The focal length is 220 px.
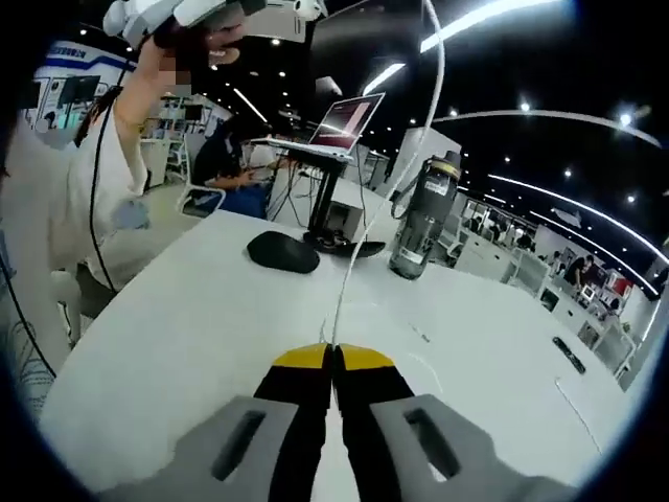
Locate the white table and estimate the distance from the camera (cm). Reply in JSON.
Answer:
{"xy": [188, 335], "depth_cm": 13.5}

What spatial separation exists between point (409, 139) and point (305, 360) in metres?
5.120

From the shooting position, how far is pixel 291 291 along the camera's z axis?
0.798ft

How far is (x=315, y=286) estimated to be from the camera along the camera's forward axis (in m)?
0.270

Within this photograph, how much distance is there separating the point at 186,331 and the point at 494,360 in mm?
358

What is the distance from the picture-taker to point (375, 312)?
0.257m

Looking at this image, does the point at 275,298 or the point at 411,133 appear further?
the point at 411,133

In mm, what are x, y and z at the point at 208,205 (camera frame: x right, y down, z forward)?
(-831, -289, 1295)

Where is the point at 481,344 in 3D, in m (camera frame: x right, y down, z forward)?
(0.215, 0.139, 0.244)

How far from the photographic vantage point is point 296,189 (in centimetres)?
172.2

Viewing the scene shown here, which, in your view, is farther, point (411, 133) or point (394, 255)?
point (411, 133)

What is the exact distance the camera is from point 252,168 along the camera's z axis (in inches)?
58.23

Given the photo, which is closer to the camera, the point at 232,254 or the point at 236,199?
the point at 232,254

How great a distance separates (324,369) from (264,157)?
6.462 ft

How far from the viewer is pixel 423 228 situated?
1.201 feet

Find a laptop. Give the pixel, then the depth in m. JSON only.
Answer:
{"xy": [337, 120], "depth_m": 0.726}

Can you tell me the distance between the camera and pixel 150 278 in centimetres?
16.5

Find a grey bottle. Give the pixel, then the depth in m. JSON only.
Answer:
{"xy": [418, 222], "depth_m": 0.369}

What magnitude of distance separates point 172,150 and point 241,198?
3.145 meters

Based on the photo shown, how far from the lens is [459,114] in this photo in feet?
9.461

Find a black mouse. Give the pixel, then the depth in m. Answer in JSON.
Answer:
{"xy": [282, 251], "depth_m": 0.283}

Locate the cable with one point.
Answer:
[356, 243]
